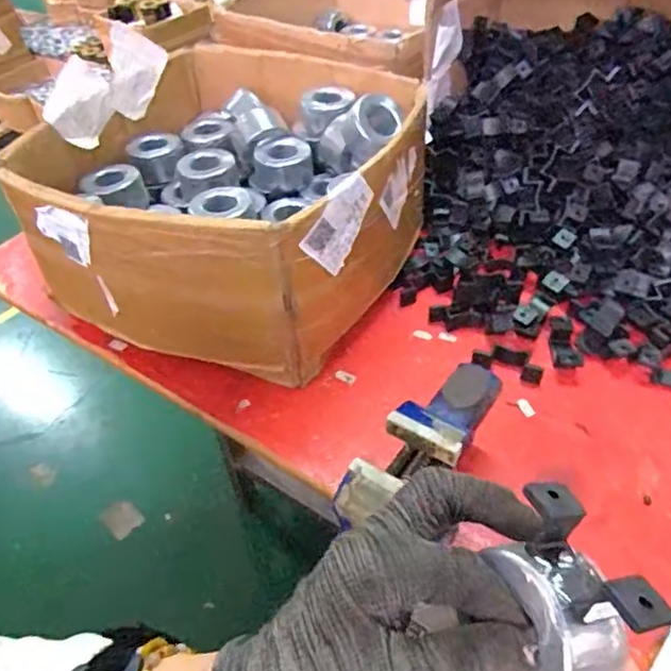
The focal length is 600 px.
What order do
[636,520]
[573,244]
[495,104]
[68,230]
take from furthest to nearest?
[495,104] → [573,244] → [68,230] → [636,520]

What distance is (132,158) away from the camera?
66.8cm

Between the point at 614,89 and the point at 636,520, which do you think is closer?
the point at 636,520

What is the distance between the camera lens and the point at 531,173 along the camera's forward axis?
0.679 meters

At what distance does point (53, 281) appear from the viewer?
1.998 feet

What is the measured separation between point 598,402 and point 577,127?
0.339 metres

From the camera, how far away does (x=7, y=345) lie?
1641mm

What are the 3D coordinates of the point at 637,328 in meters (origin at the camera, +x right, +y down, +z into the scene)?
(0.285, -0.007, 0.566)

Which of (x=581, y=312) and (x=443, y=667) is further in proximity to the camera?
(x=581, y=312)

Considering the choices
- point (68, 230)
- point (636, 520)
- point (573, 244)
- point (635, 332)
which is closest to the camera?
point (636, 520)

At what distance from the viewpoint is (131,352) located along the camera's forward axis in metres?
0.593

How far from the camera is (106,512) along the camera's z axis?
1374 millimetres

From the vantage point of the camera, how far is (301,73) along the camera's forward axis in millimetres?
724

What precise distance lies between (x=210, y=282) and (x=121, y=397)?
1123 millimetres

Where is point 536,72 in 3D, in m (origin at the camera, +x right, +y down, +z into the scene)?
(0.244, -0.319, 0.725)

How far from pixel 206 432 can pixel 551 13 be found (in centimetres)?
112.3

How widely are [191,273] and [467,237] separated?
13.08 inches

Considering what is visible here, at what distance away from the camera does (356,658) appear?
8.67 inches

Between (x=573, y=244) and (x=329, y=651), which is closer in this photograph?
(x=329, y=651)

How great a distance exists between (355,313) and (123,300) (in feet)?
0.703

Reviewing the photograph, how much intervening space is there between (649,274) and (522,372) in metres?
0.171

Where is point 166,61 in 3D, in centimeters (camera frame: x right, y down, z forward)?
(-19.8, -32.1, 69.6)

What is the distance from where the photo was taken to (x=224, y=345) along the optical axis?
21.02 inches
